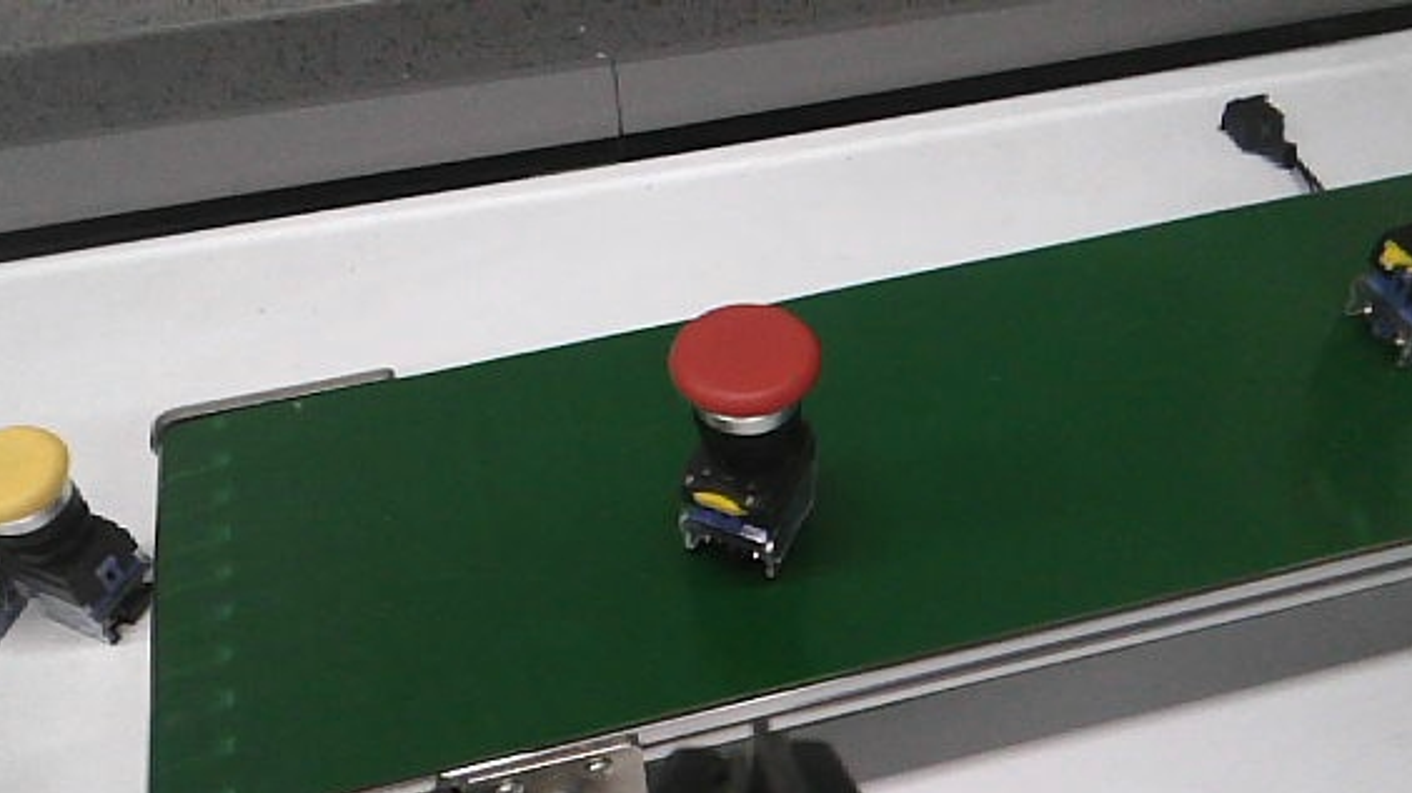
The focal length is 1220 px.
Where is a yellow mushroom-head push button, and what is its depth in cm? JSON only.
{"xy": [81, 569], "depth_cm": 40.5}
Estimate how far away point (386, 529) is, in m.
0.37
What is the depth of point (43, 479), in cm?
38.0
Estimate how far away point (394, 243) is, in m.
0.55
